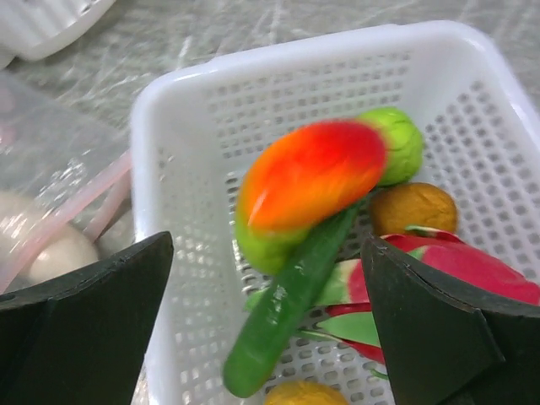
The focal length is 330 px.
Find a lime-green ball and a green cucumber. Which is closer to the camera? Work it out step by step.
Lime-green ball: pixel (403, 139), depth ≈ 25.2 cm
Green cucumber: pixel (274, 320), depth ≈ 20.2 cm
Comparison: 20.2 < 25.2
Closer: green cucumber
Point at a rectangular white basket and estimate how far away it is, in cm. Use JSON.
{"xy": [205, 118], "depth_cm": 26.4}
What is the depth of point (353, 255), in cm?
29.0
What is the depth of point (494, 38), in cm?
36.9
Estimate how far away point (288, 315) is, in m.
0.203
